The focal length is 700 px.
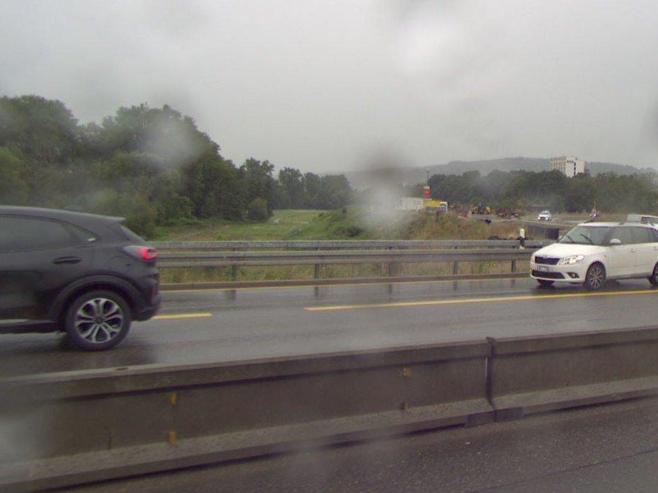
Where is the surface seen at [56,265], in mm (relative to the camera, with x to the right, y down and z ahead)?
(-2841, 179, 7993)

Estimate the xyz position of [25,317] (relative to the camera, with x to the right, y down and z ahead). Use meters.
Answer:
(-3.08, 0.69, 7.85)

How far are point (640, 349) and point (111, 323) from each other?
5739 millimetres

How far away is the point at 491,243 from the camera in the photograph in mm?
18939

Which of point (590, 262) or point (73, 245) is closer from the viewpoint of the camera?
point (73, 245)

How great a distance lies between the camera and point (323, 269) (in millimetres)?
18197

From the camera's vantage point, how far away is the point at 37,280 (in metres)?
7.92

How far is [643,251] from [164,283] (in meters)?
12.0

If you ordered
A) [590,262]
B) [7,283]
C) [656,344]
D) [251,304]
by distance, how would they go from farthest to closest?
[251,304] > [590,262] > [7,283] > [656,344]

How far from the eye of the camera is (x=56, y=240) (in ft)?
26.7

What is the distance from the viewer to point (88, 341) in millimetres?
8347

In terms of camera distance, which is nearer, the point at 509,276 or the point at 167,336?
the point at 167,336

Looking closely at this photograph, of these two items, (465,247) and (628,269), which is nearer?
(628,269)

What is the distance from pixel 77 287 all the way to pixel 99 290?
0.22 m

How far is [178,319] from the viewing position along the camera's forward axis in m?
8.56

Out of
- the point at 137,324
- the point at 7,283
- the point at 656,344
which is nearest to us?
the point at 656,344

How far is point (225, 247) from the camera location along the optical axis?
16047 millimetres

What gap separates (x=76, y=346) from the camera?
8.20 meters

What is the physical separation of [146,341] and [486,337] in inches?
175

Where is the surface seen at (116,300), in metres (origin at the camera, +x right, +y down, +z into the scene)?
(-2.30, 0.56, 8.22)

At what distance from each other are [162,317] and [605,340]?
4.98m

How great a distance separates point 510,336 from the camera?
16.9 feet

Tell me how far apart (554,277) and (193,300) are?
10.7 metres
